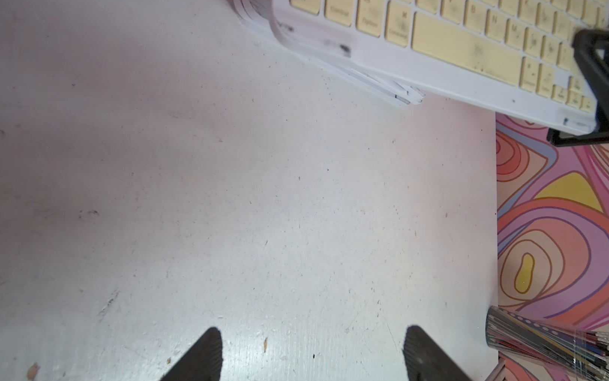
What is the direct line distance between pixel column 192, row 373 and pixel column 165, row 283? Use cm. 9.0 cm
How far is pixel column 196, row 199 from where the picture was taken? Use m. 0.162 m
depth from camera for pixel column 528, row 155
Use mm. 612 mm
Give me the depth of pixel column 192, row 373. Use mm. 72 mm
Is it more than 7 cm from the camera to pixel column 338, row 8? Yes
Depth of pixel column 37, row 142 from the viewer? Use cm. 11.9 cm
